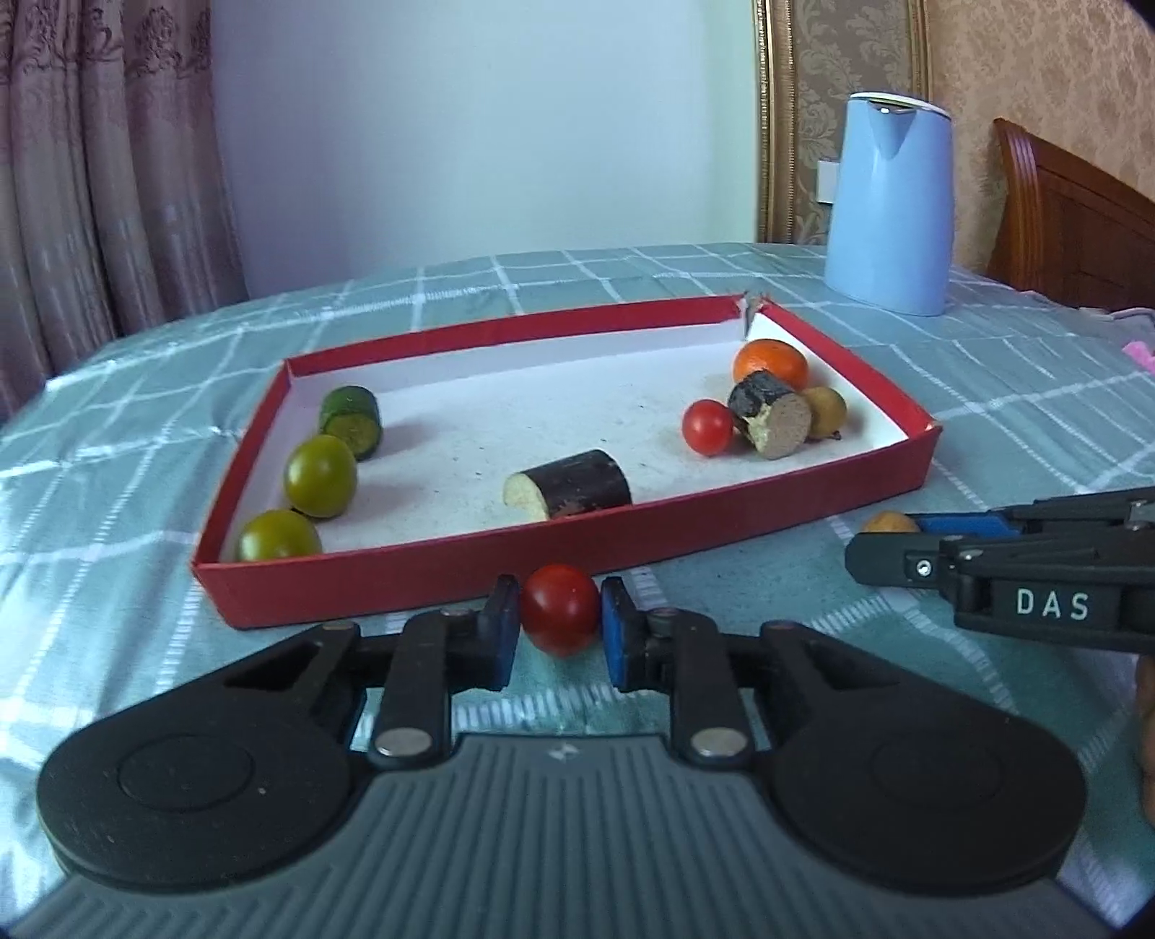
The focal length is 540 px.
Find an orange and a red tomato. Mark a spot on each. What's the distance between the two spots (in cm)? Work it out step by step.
Orange: pixel (776, 357), depth ≈ 27.4 cm
Red tomato: pixel (559, 594), depth ≈ 14.1 cm
Difference across the image ≈ 14.8 cm
Depth difference = 27.4 - 14.1 = 13.3 cm
Straight-line distance = √(difference across the image² + depth difference²) = √(14.8² + 13.3²) = 19.9 cm
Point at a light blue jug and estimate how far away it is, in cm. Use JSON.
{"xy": [892, 217], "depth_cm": 43.0}
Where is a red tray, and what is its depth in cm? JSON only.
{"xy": [478, 402], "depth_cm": 30.1}
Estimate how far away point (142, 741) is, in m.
0.05
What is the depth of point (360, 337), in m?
0.42
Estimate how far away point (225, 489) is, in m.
0.19
